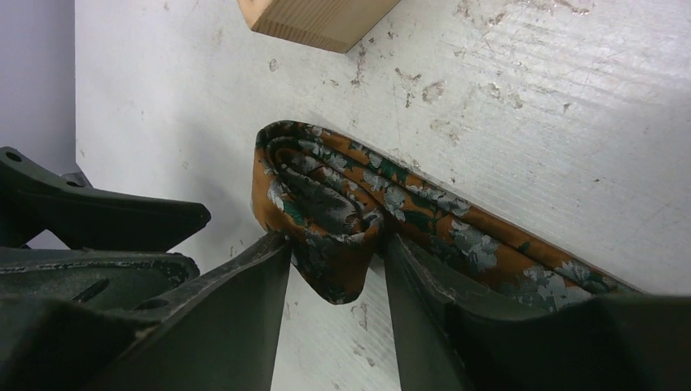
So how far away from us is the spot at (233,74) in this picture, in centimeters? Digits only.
22.3
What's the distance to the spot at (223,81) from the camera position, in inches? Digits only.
9.1
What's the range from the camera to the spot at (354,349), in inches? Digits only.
7.3
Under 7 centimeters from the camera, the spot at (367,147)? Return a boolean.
False
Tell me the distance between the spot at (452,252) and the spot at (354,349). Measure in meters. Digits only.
0.090
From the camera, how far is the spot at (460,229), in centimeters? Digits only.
12.6
